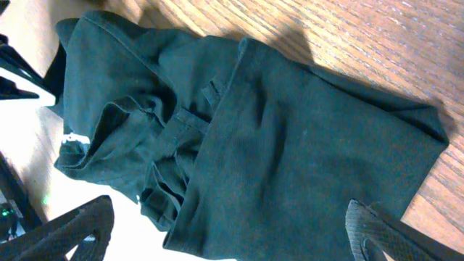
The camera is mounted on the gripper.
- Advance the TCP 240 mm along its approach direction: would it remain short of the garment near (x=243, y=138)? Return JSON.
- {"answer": false}
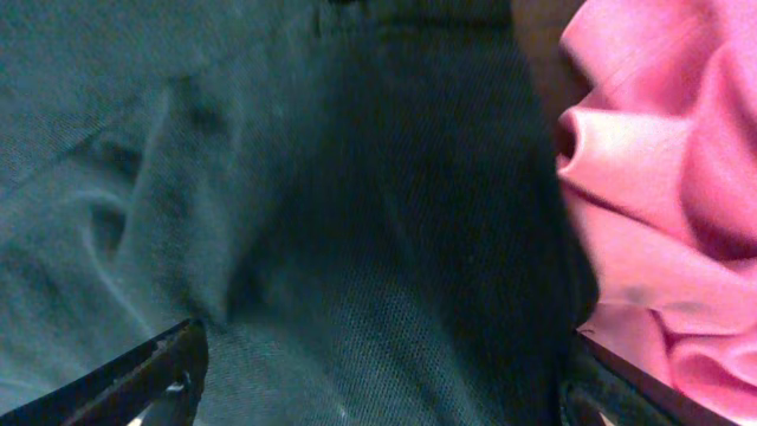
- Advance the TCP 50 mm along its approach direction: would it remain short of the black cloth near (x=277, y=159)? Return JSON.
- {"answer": false}
